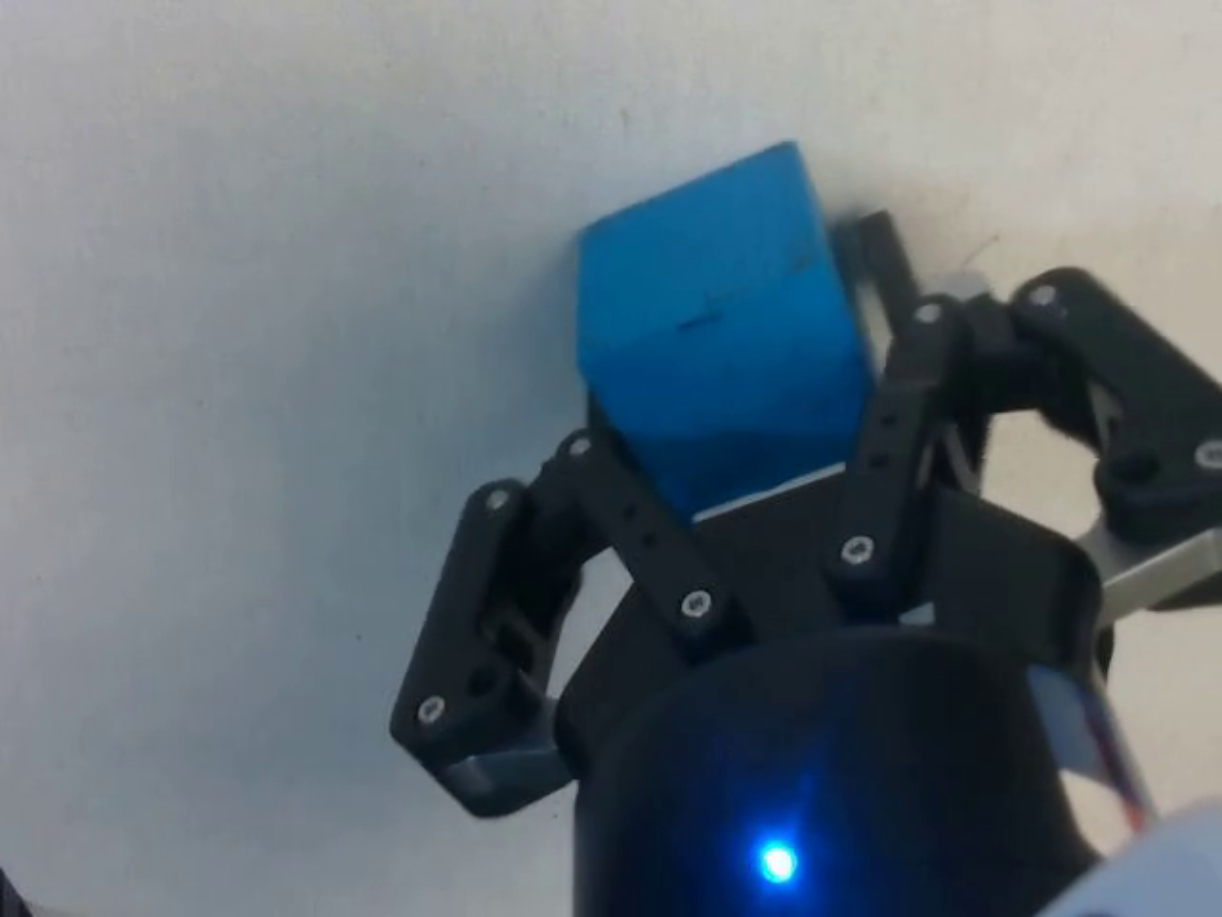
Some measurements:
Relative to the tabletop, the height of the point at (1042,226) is 0.0 cm.
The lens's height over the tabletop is 22.6 cm.
